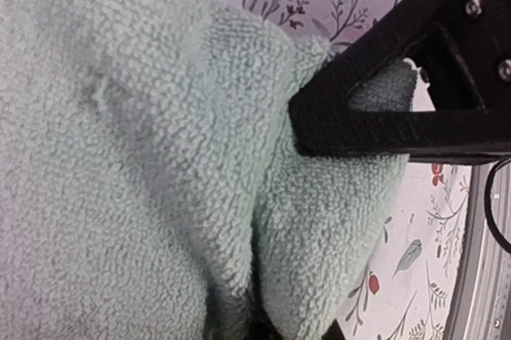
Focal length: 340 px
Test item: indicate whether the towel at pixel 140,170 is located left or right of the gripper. It's left for the towel at pixel 140,170.
